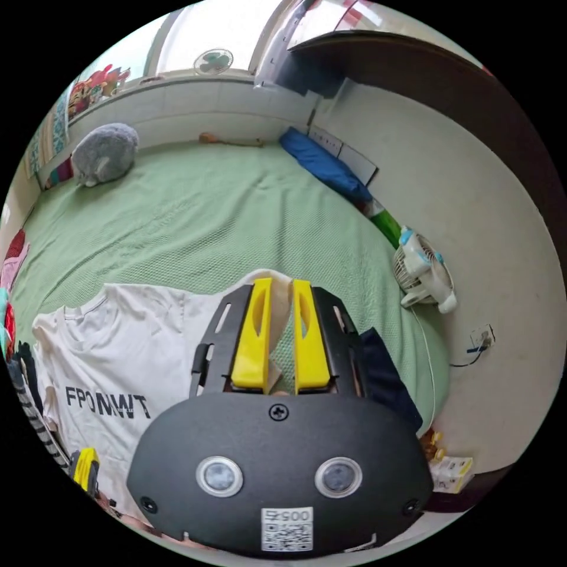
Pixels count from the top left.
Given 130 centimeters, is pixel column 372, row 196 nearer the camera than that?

yes

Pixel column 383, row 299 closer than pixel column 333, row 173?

yes

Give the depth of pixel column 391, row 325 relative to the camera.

roughly 36.5 centimeters

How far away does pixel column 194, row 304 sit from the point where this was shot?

roughly 27.6 centimeters

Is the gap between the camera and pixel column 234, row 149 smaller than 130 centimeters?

yes

